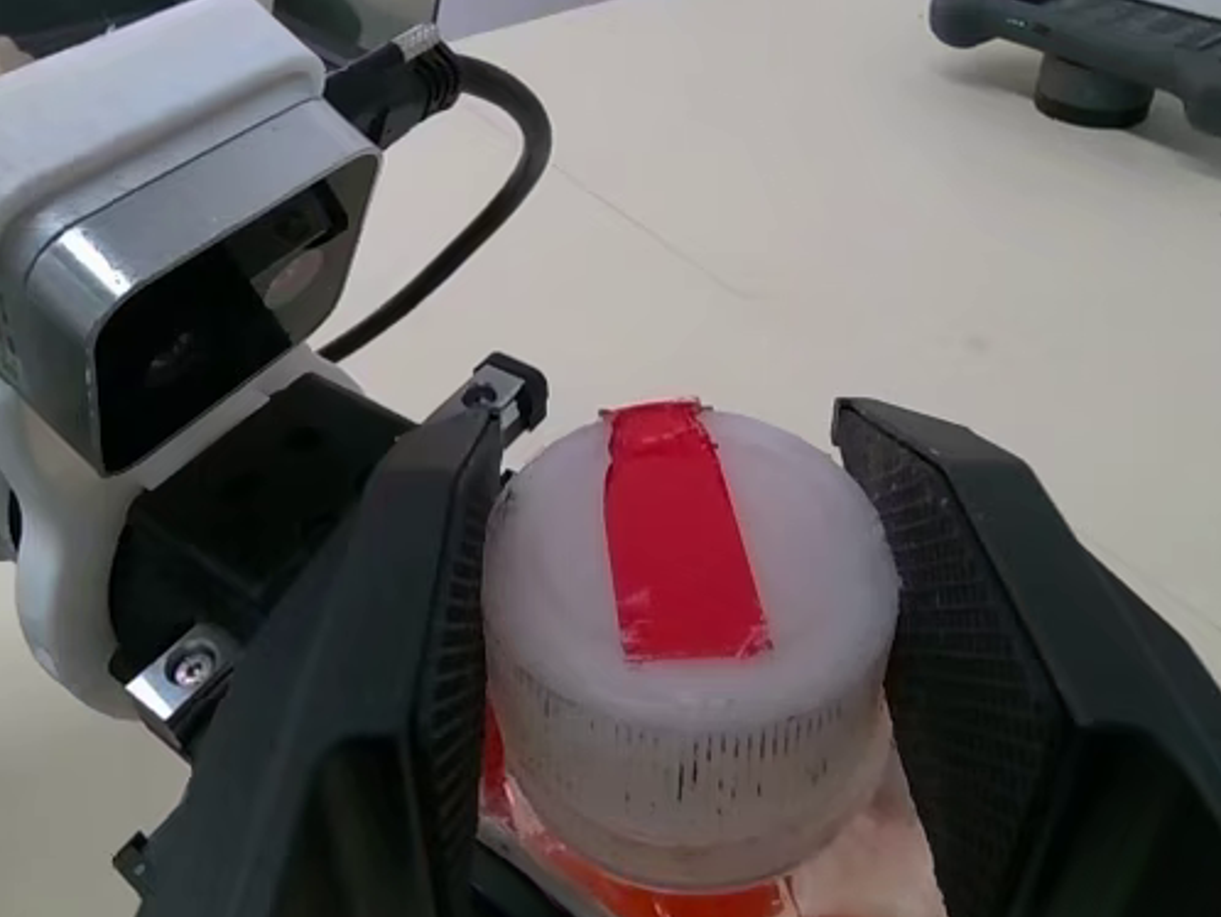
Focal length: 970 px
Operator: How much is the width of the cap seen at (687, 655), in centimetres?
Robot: 3.3 cm
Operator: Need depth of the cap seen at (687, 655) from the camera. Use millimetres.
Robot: 75 mm
